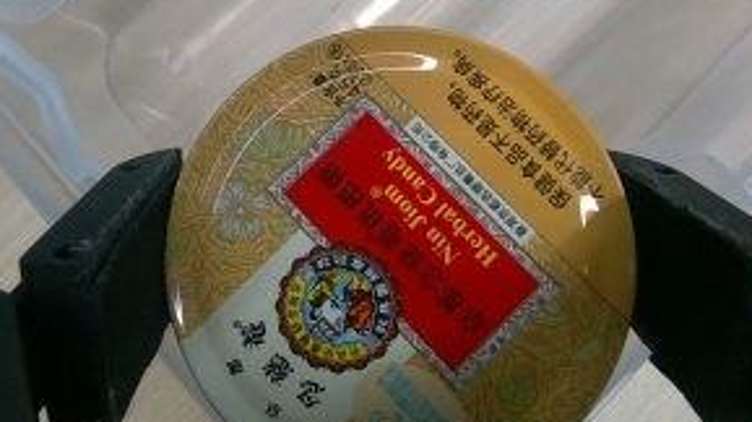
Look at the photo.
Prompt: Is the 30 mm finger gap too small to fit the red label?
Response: No.

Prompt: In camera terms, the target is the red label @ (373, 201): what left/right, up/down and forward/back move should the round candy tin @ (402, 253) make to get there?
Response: Left by 4 mm, up by 7 mm and forward by 1 mm.

